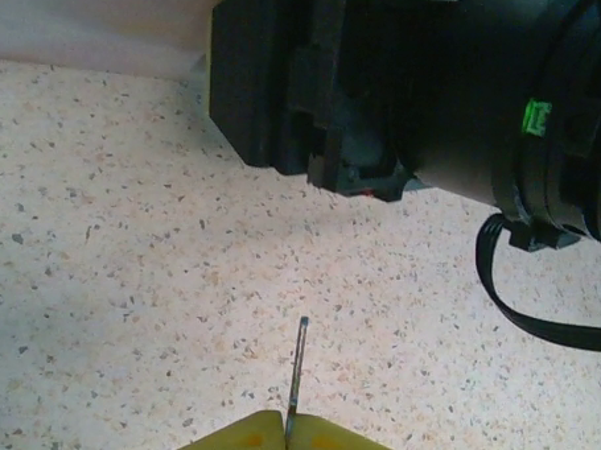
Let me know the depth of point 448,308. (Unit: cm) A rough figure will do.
29 centimeters
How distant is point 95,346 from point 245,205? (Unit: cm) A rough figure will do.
9 centimeters
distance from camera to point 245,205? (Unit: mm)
238 millimeters
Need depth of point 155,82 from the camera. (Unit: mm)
233 millimeters
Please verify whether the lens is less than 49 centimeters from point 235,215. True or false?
true
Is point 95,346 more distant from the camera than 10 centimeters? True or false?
true
